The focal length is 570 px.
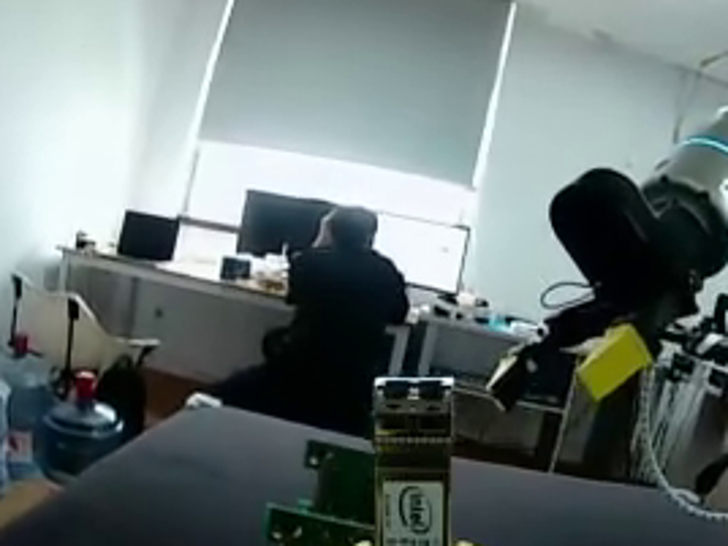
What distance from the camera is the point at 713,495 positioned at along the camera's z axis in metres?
1.751

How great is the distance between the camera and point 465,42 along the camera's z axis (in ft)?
9.856

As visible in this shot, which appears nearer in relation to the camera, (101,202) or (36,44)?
(36,44)

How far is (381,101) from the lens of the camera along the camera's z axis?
3074 millimetres

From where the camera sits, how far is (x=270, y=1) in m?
3.166

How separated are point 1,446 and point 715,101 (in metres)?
3.833

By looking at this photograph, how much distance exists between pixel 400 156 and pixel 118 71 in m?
1.633

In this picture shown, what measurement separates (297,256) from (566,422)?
1609 millimetres

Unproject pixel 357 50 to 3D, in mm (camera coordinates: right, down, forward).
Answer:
(-56, -1272, 3089)

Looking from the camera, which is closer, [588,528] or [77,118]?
[588,528]

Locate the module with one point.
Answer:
(411, 487)

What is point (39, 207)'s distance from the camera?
240.8 centimetres

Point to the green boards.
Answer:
(311, 509)

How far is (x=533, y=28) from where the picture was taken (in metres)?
2.967

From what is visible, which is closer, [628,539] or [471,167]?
[628,539]

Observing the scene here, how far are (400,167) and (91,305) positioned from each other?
190.2 cm

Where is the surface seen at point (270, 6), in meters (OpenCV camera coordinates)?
(-0.584, -1.613, 3.165)

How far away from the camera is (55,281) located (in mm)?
2633

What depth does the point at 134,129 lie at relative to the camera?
121.21 inches
